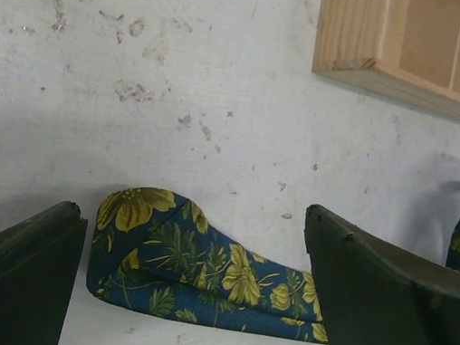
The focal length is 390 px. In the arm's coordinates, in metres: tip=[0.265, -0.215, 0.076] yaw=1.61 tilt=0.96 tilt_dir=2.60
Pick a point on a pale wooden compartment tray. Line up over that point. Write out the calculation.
Pale wooden compartment tray: pixel (437, 36)
Spot straight below the gripper: (142, 194)
Error right in the picture ≈ 0.266 m
Error up in the picture ≈ 0.102 m
Picture right, in the arm's axes = (cos(yaw), sin(yaw)) = (cos(1.61), sin(1.61)) = (-0.039, 0.999)
Picture up, in the arm's axes = (-sin(yaw), cos(yaw)) = (-0.999, -0.039)
Move = error right × picture right + error up × picture up = 0.266 × (-0.039, 0.999) + 0.102 × (-0.999, -0.039) = (-0.112, 0.262) m
Goal = tip + move = (0.265, -0.215) + (-0.112, 0.262) = (0.153, 0.047) m
Length of the move = √((-0.112)² + 0.262²) = 0.285 m
Lined up to begin with (within 0.02 m)? 0.285 ≥ 0.02, so no
